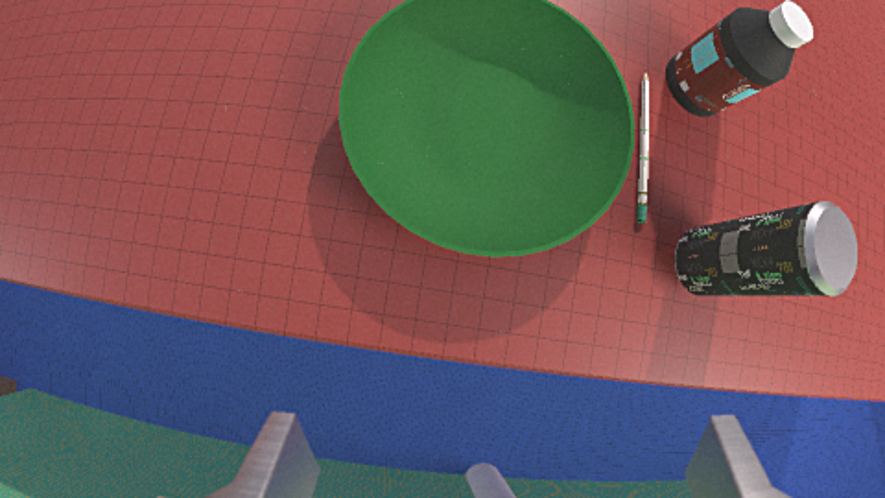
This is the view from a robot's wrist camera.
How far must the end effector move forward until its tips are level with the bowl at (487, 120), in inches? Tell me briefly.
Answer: Estimated 9.7in.
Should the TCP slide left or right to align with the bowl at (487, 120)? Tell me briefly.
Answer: Pretty sure it's left.
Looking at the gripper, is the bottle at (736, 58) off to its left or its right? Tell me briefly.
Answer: Right, that's it.
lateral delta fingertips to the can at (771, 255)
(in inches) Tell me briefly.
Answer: About 5.9in right, I think.
